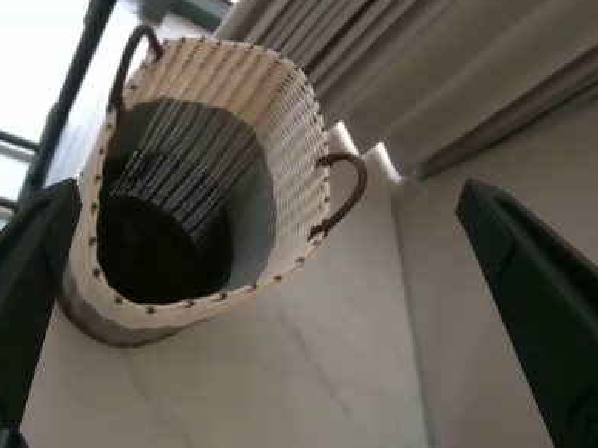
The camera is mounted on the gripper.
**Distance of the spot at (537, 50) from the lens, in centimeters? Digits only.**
138.5

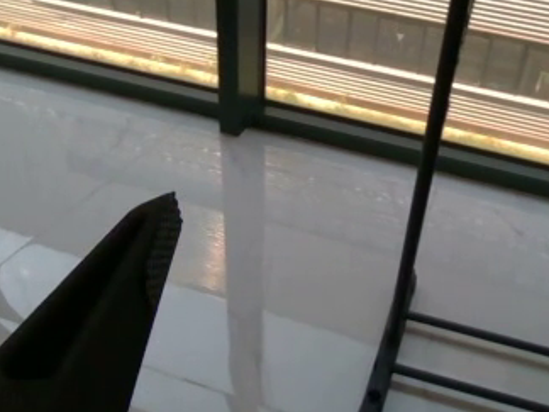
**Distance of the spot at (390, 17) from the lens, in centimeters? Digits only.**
141.3

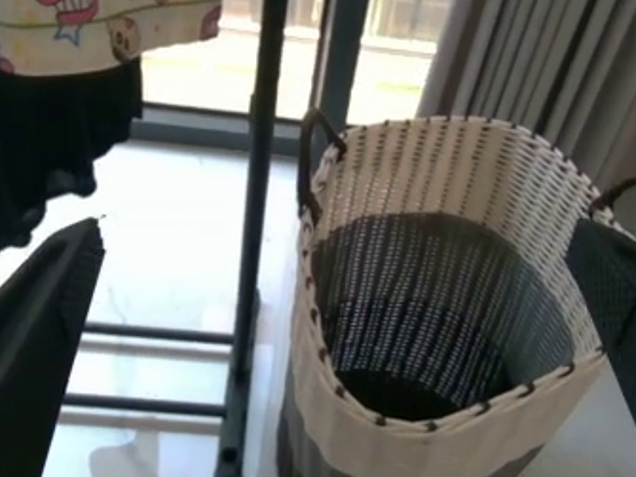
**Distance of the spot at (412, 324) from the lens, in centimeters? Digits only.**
108.3

